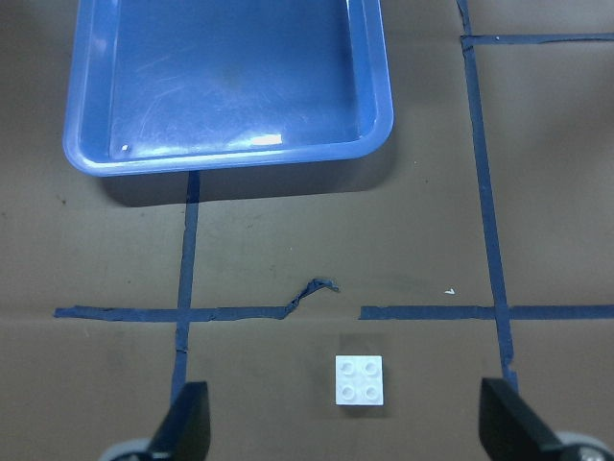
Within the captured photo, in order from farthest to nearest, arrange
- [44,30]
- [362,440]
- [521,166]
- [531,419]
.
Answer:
[44,30], [521,166], [362,440], [531,419]

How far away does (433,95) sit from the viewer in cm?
38.5

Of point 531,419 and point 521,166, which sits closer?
point 531,419

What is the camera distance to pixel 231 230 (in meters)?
0.36

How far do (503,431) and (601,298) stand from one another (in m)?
0.26

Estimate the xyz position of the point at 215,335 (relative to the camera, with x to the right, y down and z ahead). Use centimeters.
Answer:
(-7.0, 7.9, 33.5)

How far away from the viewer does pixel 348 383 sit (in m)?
0.30

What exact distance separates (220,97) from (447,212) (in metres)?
0.22

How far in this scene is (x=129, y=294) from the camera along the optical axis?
34.6 cm

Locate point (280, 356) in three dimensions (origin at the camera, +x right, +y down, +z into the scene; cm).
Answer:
(-2.1, 9.3, 32.9)

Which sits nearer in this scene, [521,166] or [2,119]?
[521,166]

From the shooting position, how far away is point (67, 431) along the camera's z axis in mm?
319

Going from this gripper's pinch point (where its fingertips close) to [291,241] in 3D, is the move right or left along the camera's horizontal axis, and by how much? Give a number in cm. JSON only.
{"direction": "left", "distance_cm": 2.6}

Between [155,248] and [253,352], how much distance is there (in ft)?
0.38

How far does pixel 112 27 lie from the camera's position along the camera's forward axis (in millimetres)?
415

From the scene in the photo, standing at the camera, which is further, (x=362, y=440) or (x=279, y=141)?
(x=279, y=141)

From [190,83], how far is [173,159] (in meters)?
0.09

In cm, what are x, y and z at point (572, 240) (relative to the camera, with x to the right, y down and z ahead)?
(20.3, 0.8, 34.3)

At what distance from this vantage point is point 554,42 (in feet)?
1.29

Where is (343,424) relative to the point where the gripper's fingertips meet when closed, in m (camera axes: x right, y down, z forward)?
(0.013, 0.079, 0.153)

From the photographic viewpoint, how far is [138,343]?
0.34 meters

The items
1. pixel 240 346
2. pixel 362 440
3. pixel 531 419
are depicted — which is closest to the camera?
pixel 531 419

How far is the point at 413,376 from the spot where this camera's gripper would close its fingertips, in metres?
0.18

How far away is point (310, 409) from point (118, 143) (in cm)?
26.9

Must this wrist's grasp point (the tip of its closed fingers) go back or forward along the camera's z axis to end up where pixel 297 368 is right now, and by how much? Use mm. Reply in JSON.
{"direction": "forward", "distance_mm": 165}

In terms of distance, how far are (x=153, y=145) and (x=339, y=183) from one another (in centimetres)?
16.2

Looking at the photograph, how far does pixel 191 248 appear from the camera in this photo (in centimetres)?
35.5
